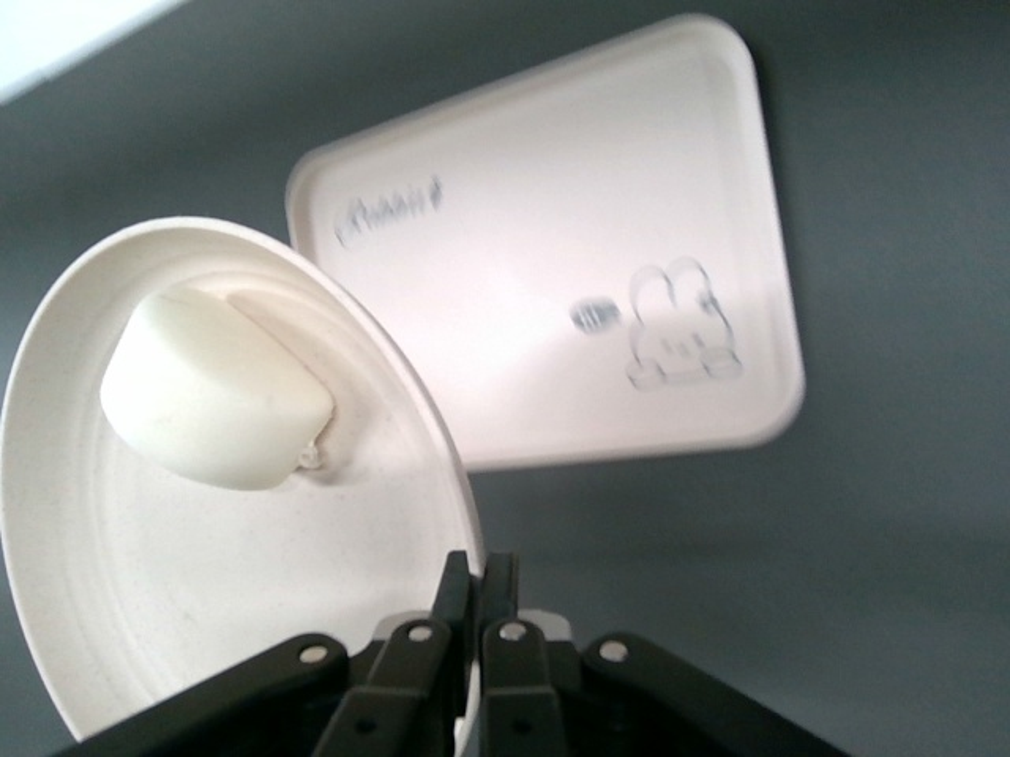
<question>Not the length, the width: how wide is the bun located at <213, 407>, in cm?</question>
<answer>6.1 cm.</answer>
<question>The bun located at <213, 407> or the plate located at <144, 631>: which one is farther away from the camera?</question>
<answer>The plate.</answer>
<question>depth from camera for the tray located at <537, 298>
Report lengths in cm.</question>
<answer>35.9 cm.</answer>
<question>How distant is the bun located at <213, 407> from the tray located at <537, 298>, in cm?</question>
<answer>22.2 cm.</answer>
